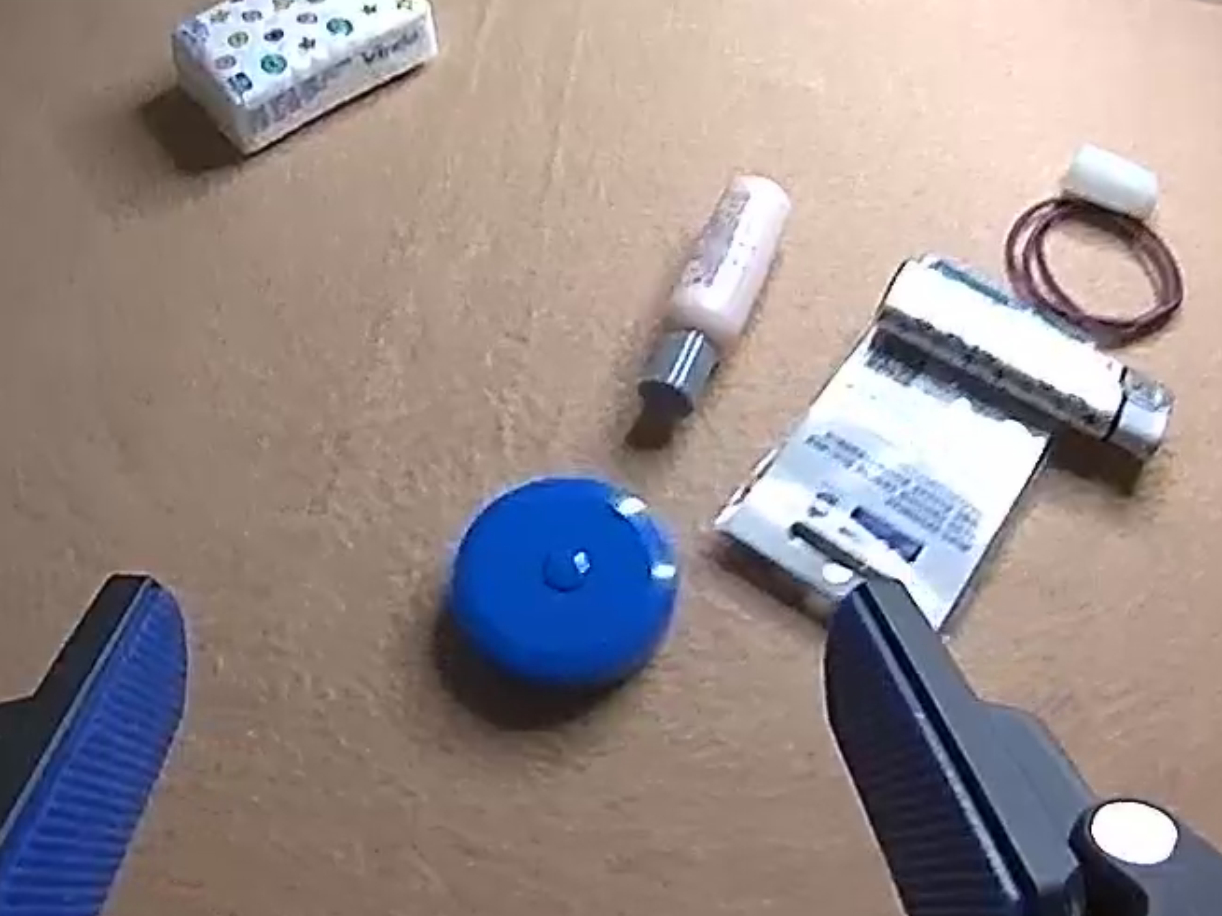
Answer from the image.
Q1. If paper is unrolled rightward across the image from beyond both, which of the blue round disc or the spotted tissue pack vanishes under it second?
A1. The blue round disc

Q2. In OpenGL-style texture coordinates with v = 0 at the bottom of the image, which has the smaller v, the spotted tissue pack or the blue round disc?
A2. The blue round disc

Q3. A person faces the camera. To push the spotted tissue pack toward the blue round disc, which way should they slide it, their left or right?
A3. Left

